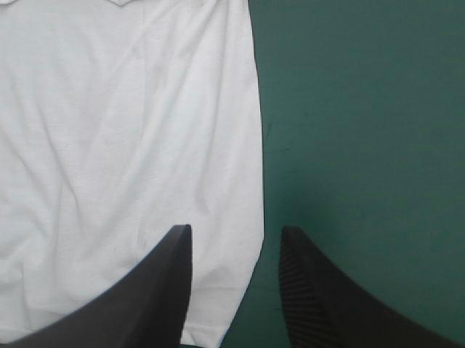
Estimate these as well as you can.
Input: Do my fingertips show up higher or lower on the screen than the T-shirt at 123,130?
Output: lower
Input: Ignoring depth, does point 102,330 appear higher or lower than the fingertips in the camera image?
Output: lower
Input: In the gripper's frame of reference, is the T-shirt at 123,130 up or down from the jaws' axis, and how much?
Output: down 3.0 centimetres
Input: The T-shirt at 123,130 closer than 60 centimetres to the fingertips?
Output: yes
